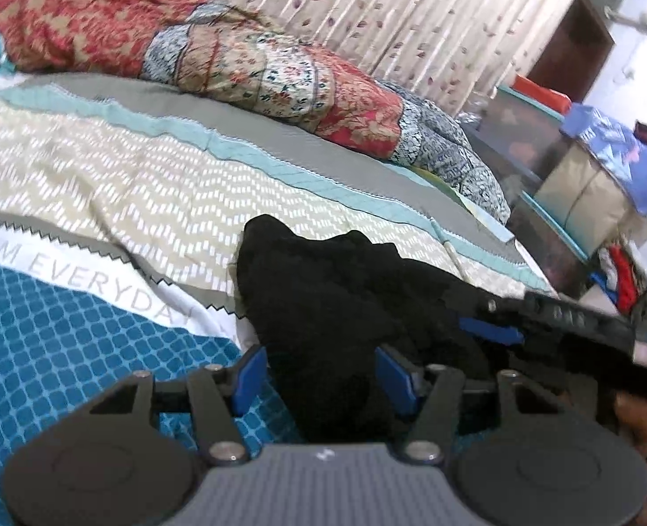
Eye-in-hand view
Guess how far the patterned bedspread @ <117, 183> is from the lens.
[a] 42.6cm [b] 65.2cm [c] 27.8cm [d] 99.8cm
[c]

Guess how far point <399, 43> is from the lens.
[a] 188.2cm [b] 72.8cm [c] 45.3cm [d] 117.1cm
[d]

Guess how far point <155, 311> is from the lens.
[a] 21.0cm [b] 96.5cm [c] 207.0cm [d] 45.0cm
[a]

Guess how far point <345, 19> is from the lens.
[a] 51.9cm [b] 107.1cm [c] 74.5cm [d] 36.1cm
[b]

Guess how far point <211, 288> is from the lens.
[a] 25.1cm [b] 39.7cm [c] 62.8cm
[a]

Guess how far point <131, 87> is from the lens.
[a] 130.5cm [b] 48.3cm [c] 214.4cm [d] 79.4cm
[b]

